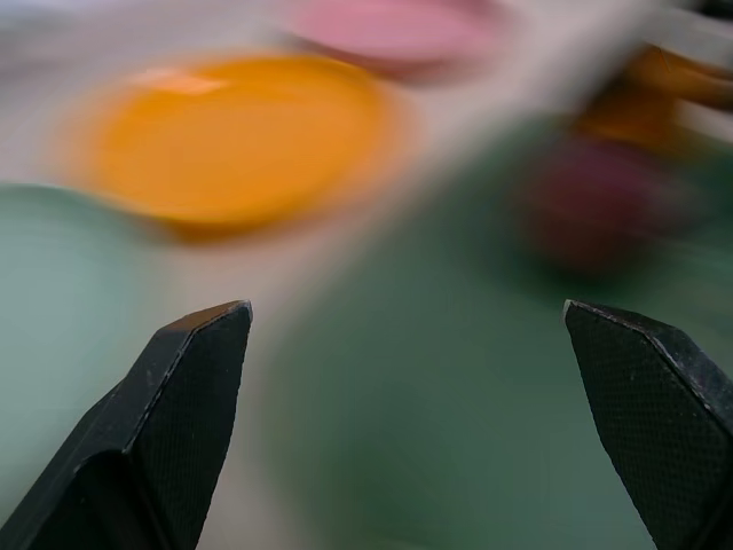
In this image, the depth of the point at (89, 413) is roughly 6.2 centimeters.
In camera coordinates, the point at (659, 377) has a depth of 6.9 centimeters.
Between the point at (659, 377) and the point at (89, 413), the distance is 8.4 centimeters.
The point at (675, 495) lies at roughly 6.5 centimeters from the camera.
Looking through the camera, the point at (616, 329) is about 8.0 centimeters away.
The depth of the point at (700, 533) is 6.1 centimeters.
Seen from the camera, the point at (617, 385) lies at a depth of 8.1 centimeters.
